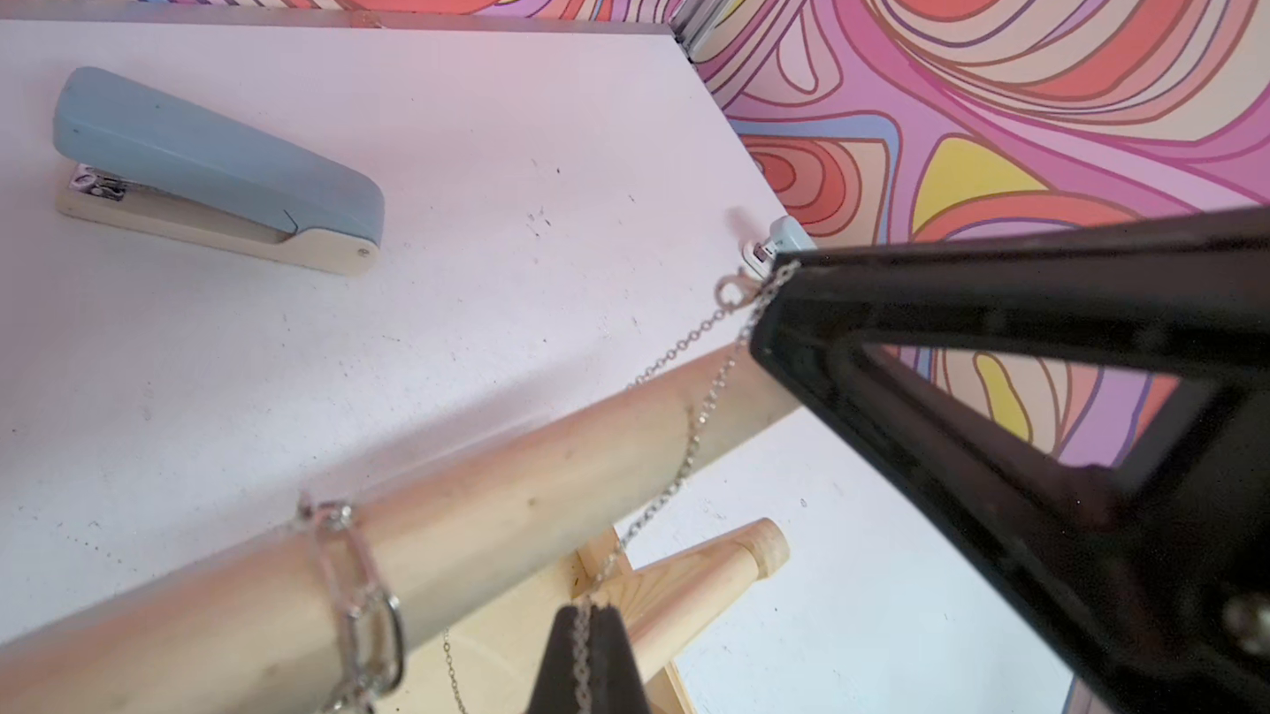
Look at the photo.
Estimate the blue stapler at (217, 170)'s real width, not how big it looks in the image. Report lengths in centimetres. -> 6.8cm.
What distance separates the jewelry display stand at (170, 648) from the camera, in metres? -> 0.057m.
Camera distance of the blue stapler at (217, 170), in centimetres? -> 28.6cm.
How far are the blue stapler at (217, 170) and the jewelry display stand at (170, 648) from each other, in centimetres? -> 28.2cm.
